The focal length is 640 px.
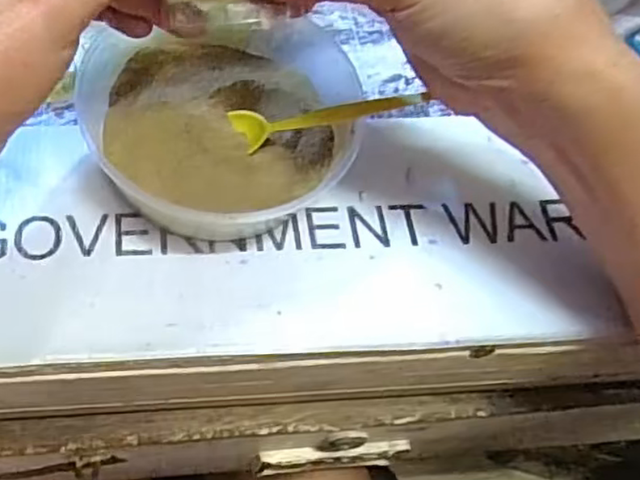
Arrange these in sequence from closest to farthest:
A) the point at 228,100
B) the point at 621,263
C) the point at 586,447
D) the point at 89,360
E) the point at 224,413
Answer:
the point at 89,360
the point at 621,263
the point at 228,100
the point at 224,413
the point at 586,447

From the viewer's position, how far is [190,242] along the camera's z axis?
265 millimetres

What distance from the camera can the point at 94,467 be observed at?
1.011 ft

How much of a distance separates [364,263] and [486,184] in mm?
73

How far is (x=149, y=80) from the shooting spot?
280 millimetres

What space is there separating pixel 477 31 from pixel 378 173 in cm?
10.4

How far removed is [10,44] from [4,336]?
0.377ft

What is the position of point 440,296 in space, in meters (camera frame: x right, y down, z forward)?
(0.047, 0.023, 0.280)

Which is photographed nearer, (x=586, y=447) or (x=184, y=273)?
(x=184, y=273)

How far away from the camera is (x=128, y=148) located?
0.260 meters

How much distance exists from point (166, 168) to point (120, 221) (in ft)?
0.096

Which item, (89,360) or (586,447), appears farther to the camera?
(586,447)

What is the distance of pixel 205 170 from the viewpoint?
265 millimetres

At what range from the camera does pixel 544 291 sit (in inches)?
11.45

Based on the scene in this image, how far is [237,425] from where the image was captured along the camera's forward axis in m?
0.322

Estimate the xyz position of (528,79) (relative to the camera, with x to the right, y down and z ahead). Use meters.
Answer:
(0.061, -0.049, 0.211)

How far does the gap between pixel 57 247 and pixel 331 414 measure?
0.168m

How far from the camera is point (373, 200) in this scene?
0.294 metres

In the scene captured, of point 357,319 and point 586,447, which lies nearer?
point 357,319

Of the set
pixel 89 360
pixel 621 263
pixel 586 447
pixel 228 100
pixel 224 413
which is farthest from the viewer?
pixel 586 447

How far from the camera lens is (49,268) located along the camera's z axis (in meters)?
0.243

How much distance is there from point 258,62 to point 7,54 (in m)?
0.148

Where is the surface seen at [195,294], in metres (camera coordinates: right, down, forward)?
(-0.051, 0.022, 0.254)
